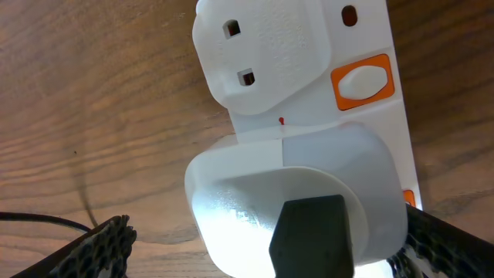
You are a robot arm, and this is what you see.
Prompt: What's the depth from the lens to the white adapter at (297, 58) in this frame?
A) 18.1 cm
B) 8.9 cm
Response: B)

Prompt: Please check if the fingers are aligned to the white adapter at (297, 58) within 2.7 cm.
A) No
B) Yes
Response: A)

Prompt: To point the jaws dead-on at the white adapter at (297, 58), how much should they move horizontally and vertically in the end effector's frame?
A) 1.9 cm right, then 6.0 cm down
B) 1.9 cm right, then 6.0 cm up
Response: B)

